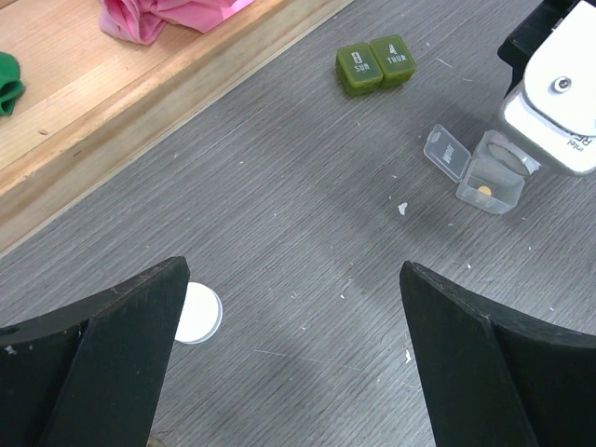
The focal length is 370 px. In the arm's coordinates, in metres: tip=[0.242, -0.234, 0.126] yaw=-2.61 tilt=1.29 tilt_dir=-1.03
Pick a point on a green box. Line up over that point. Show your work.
Green box: pixel (358, 70)
Going straight down, the gripper lands at: (295, 313)
Error right in the image ≈ 0.048 m
Error up in the image ≈ 0.189 m
Image right, in the arm's axes = (cos(yaw), sin(yaw)) = (cos(-2.61), sin(-2.61)) = (-0.862, -0.507)
Image up, in the arm's axes = (-sin(yaw), cos(yaw)) = (0.507, -0.862)
Move = error right × image right + error up × image up = 0.048 × (-0.862, -0.507) + 0.189 × (0.507, -0.862) = (0.054, -0.187) m
Target = tip + move = (0.242, -0.234) + (0.054, -0.187) = (0.296, -0.421) m
Distance to move = √(0.054² + (-0.187)²) = 0.195 m
Already lined up (within 0.02 m)? 0.195 ≥ 0.02, so no
